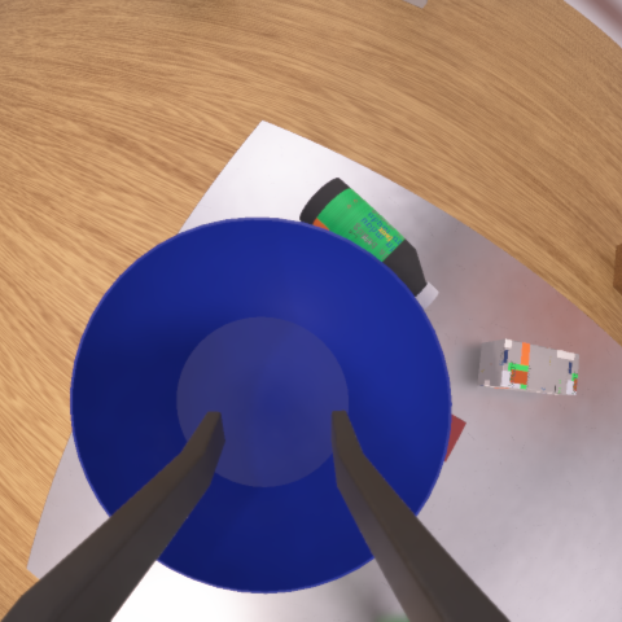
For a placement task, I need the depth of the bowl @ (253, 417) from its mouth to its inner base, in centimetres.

9.2

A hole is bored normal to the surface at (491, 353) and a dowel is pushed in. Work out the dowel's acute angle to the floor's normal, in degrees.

90

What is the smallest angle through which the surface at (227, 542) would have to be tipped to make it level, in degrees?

61

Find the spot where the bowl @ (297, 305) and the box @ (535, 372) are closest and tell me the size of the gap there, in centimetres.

9.2

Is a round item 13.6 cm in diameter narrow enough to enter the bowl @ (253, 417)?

Yes.

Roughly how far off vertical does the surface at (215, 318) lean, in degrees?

41

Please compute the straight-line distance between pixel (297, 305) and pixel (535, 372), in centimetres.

23.7

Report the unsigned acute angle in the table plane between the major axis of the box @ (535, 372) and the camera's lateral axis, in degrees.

10

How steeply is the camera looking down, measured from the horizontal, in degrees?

79

